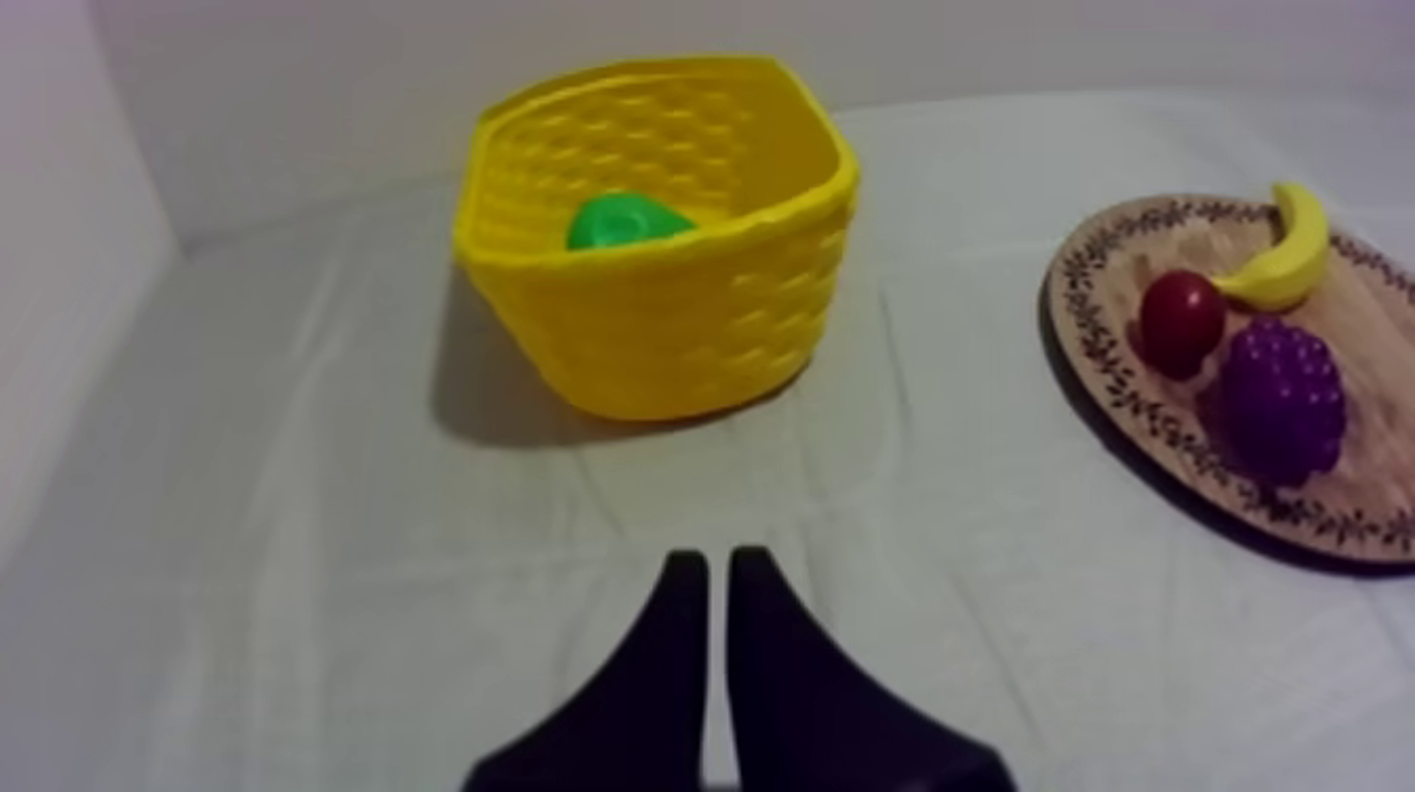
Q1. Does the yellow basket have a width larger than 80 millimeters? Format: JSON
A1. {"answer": true}

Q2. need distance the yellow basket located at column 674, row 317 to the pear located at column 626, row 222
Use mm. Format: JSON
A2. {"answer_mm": 123}

